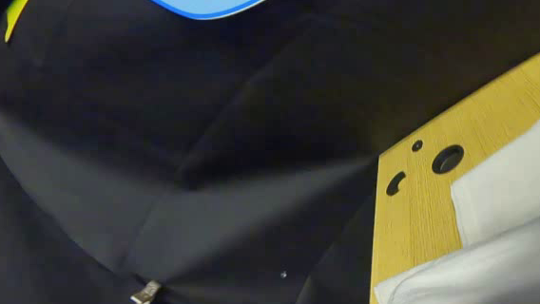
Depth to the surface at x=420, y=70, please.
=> 398 mm or so.
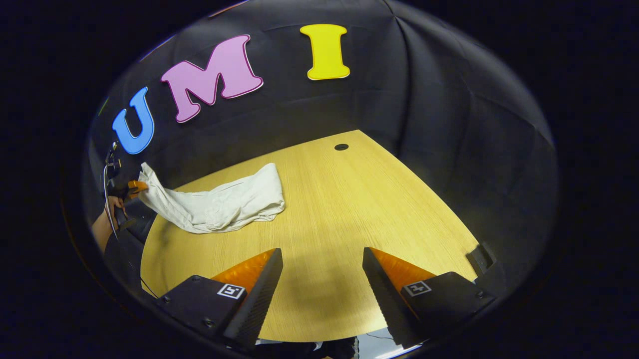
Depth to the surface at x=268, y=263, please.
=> 113 mm or so.
